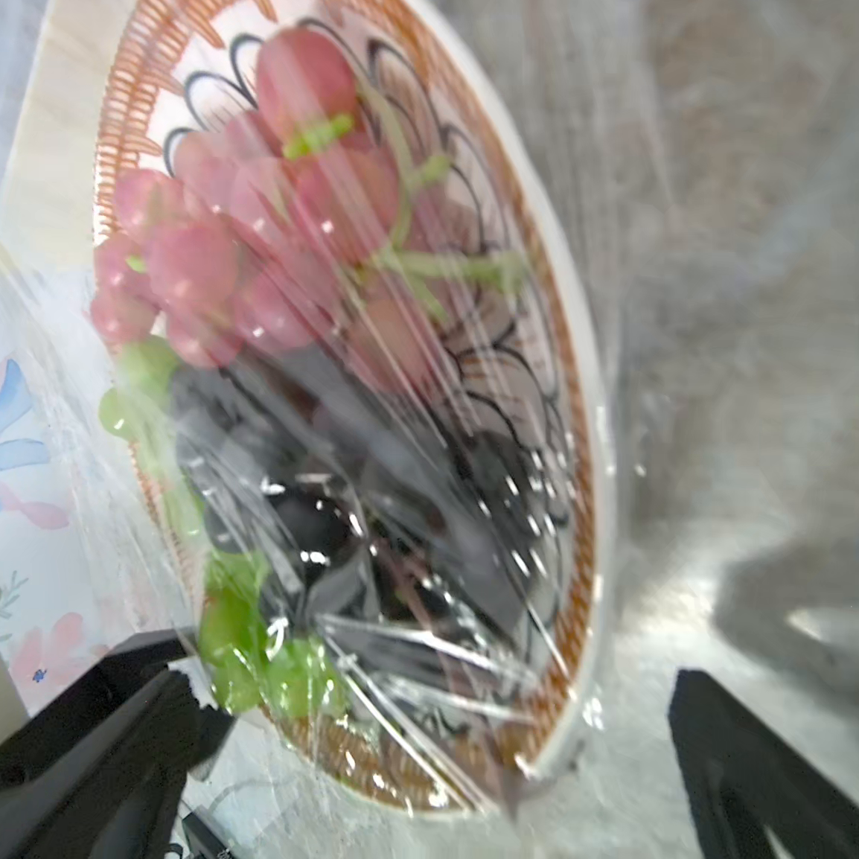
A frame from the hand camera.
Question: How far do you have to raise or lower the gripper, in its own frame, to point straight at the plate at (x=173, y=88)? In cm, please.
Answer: 10.3 up

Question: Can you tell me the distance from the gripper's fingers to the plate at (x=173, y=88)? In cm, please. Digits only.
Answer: 18.4

